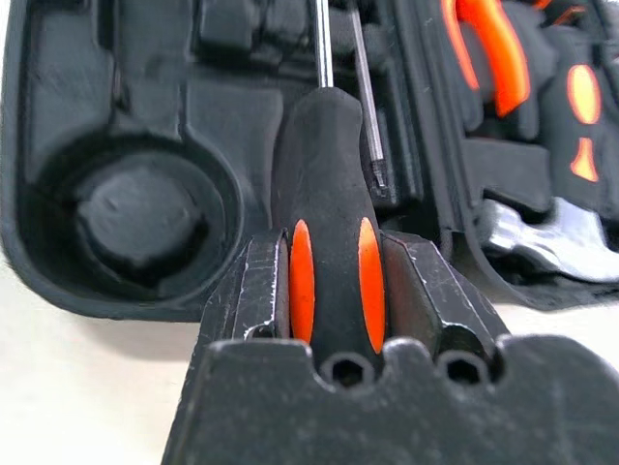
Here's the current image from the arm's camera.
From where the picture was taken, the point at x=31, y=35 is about 0.119m away.
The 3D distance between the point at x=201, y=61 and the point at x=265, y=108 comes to 0.032m.
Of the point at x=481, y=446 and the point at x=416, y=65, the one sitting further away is the point at x=416, y=65.
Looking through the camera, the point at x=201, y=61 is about 0.151m away.
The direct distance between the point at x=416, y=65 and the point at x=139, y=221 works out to 0.135m.
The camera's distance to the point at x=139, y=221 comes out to 0.123m.
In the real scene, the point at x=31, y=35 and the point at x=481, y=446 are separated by 0.156m, point to point.
